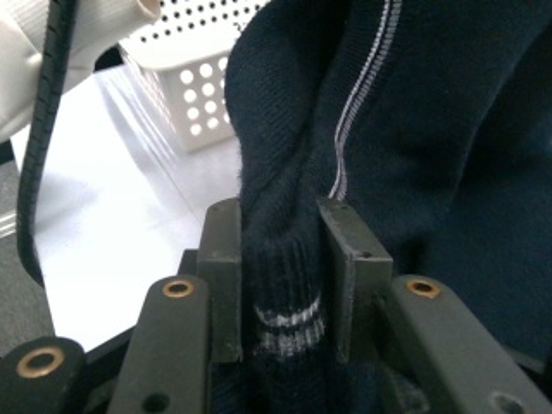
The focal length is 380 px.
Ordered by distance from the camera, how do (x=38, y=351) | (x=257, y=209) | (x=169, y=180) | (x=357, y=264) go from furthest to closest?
(x=169, y=180) → (x=257, y=209) → (x=357, y=264) → (x=38, y=351)

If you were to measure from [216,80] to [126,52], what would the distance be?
0.069 meters

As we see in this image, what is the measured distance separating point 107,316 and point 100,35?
155 mm

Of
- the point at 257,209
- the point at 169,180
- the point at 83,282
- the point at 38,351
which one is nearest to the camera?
the point at 38,351

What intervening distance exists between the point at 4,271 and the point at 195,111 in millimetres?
1019

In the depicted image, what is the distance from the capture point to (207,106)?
28.1 cm

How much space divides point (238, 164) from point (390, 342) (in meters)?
0.239

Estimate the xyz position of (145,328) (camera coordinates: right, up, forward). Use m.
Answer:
(-0.022, -0.020, 0.060)

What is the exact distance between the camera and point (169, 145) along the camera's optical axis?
0.315 m

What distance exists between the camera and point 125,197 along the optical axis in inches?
10.83

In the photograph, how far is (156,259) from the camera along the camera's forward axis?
0.789 ft

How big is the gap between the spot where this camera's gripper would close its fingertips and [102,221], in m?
0.193

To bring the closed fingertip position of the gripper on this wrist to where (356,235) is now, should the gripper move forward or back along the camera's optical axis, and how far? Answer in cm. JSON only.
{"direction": "back", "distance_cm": 2.5}

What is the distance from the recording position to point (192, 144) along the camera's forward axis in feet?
0.980

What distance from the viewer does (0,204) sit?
1.118 metres

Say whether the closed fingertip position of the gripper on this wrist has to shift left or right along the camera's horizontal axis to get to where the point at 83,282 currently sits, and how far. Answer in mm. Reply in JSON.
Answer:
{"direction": "left", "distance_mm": 122}

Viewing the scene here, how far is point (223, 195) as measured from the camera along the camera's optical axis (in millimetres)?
277

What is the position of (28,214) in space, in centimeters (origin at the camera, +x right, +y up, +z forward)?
(-16.7, -0.5, 23.7)

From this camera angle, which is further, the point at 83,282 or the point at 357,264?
the point at 83,282

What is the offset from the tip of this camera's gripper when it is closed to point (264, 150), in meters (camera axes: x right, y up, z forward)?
(-0.002, 0.027, 0.009)

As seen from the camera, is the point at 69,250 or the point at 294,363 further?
the point at 69,250

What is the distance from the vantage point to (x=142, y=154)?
1.007 ft

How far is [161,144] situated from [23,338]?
847mm

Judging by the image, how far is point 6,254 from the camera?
39.85 inches

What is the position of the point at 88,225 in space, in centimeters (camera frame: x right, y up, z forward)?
(-13.5, -1.3, 25.8)

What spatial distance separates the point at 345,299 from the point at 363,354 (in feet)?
0.043

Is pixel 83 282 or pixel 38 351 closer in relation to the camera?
pixel 38 351
